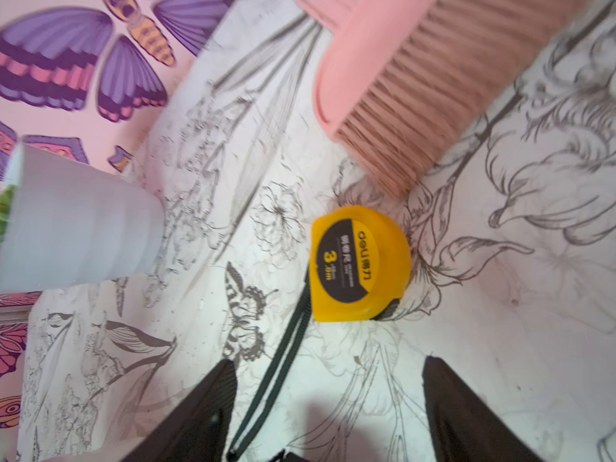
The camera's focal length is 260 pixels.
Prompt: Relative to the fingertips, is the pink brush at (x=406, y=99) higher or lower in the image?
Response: Higher

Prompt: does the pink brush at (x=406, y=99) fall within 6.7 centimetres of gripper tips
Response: Nope

